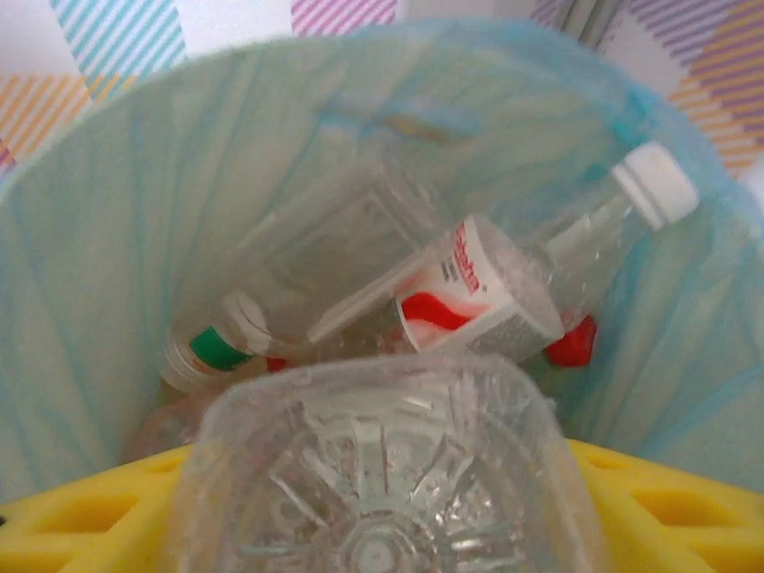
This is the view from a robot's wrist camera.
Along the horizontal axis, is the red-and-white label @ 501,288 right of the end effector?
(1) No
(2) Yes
2
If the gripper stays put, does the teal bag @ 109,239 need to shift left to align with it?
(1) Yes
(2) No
2
